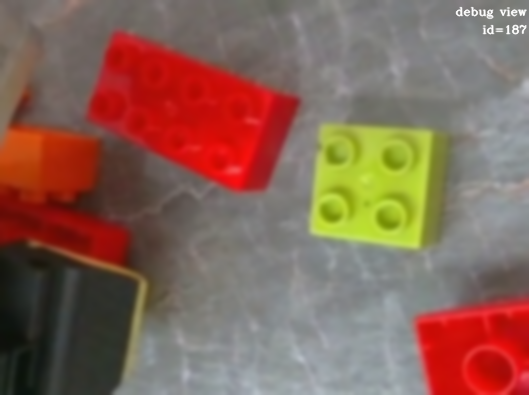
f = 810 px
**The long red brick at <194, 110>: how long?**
6.6 centimetres end to end.

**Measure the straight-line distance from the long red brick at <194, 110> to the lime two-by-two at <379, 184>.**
My estimate is 6.2 centimetres.

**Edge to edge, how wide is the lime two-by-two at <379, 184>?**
Best guess: 3.5 centimetres.

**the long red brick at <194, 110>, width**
It measures about 3.2 centimetres.

